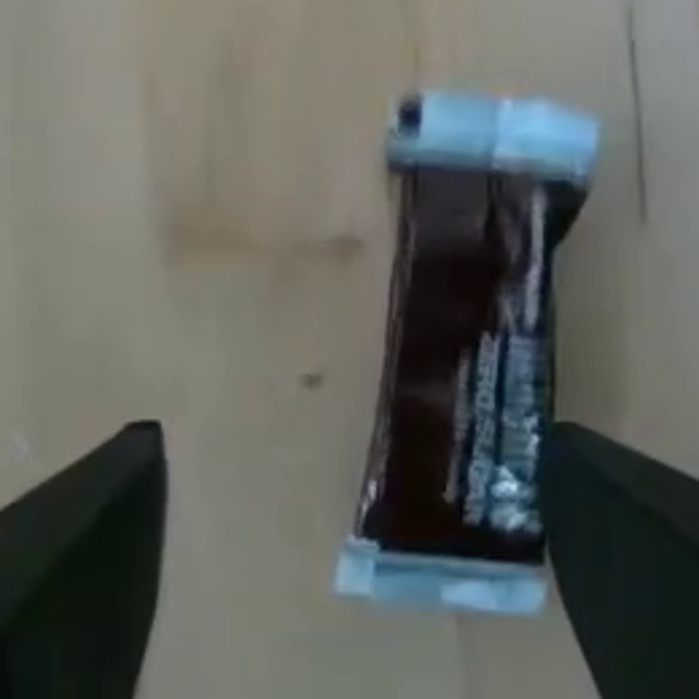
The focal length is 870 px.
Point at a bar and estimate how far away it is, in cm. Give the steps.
Location: (469, 353)
Opposite edges: (438, 600), (498, 98)
Apparent span = sqrt((498 - 438)^2 + (600 - 98)^2) = 506 px
Physical span ≈ 7.2 cm
Distance from the camera = focal length * physical span / apparent span = 870 * 7.2 / 506 = 12.4 cm
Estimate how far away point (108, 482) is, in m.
0.09
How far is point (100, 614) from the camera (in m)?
0.08
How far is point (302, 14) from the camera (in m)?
0.15
